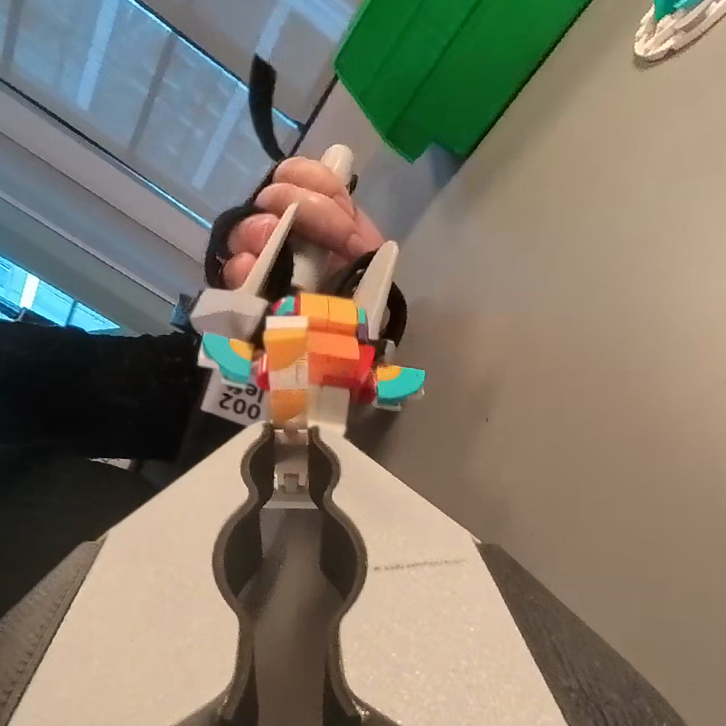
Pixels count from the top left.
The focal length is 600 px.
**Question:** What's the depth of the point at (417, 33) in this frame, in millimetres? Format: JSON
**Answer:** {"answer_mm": 392}

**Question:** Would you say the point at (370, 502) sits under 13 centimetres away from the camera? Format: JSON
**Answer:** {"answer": true}

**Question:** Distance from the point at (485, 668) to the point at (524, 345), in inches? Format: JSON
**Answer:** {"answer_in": 6.6}

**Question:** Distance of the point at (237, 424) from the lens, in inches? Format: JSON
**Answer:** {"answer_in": 12.8}

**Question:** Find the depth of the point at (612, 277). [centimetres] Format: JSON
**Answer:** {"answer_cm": 21.0}

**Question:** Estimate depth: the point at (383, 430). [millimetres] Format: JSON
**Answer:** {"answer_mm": 291}

